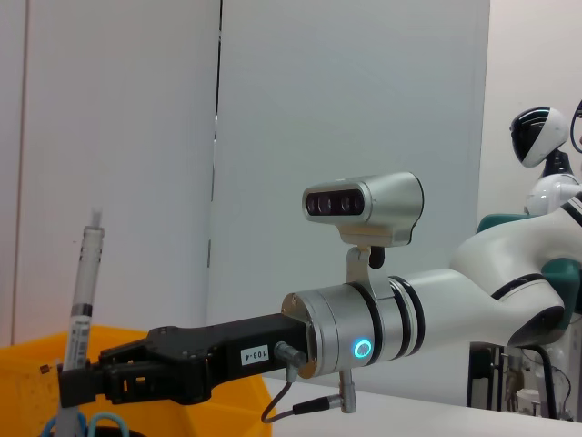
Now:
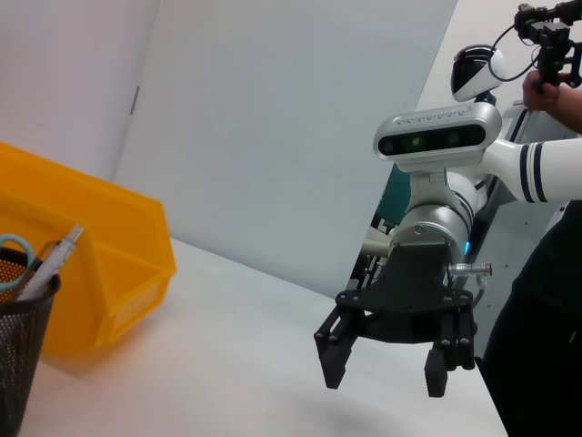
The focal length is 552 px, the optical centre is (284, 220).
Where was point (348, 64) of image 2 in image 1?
[397, 164]
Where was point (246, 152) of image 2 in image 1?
[323, 273]
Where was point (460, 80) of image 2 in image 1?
[524, 147]
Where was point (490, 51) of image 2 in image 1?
[544, 111]
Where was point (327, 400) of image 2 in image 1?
out of view
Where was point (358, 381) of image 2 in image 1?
out of view
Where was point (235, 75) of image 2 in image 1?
[294, 205]
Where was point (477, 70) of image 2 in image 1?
[538, 133]
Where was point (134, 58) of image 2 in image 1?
[199, 217]
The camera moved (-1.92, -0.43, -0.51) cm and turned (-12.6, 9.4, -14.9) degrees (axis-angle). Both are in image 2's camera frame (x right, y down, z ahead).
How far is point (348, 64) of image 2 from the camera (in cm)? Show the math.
In image 1: (397, 164)
Lens distortion: small
Without the rotation = (397, 164) rotated by (12.6, -9.4, 14.9) degrees = (335, 61)
Disparity in x = 335 - 348 = -13 px
Pixels from centre = 335 - 284 = 51 px
Depth = (focal length × move right - pixels from centre × move ahead) / disparity = (552 × (-1.92) - 51 × (-0.51)) / (-13) = (-1059.84 - (-26.01)) / (-13) = -1033.83 / (-13) = 79.5 cm
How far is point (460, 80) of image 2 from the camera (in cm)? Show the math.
In image 1: (524, 147)
Lens distortion: small
Without the rotation = (524, 147) rotated by (12.6, -9.4, 14.9) degrees = (457, 80)
Disparity in x = 457 - 460 = -3 px, too small to triangulate
Depth ≈ 207.8 cm
